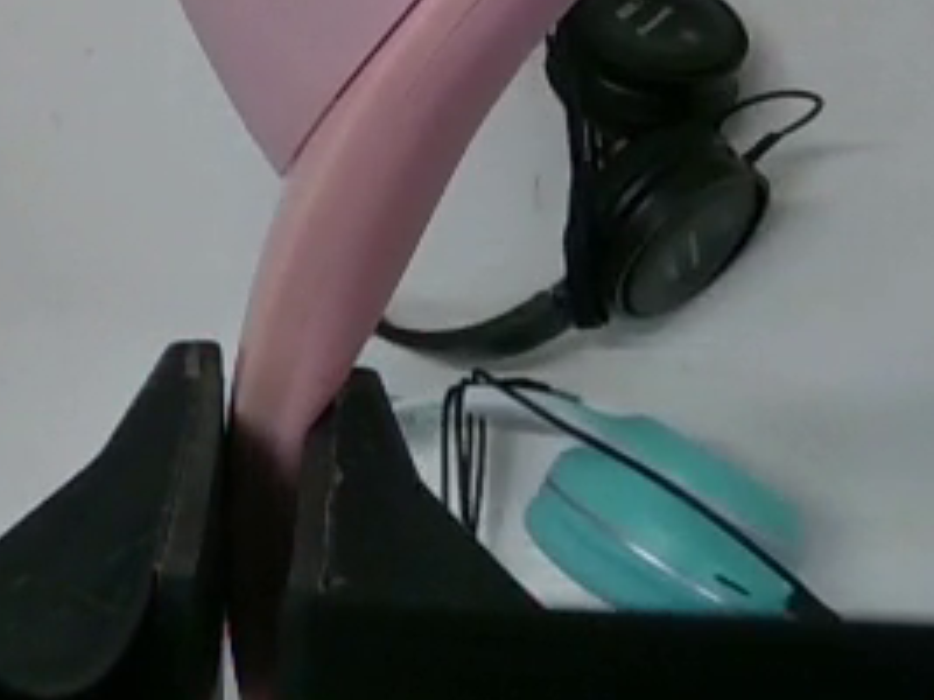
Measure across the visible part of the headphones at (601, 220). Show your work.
Physical size ≈ 14.1 cm
Edges: (523, 351), (728, 9)
Apparent size = √((728 - 523)² + (351 - 9)²) = 399 px
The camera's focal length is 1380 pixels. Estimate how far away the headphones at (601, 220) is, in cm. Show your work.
Distance from the camera = focal length × physical size / apparent size = 1380 × 14.1 / 399 = 48.8 cm
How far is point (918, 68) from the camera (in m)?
0.488
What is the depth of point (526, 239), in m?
0.513
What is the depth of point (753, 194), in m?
0.460
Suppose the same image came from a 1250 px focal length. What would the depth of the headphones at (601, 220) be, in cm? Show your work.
Distance from the camera = focal length × physical size / apparent size = 1250 × 14.1 / 399 = 44.2 cm
